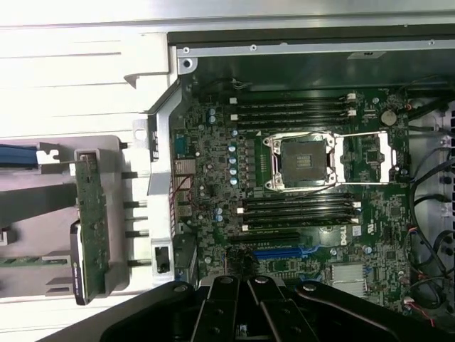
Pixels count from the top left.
- The CPU socket seen at <307, 158> less wide than 0.1 meters?
1) Yes 2) No
- 1
- wondering how long the CPU socket seen at <307, 158> is
1) 0.08 meters 2) 0.14 meters
- 2
- Camera-to-CPU socket seen at <307, 158> range?
1) 0.36 meters 2) 0.69 meters
- 1
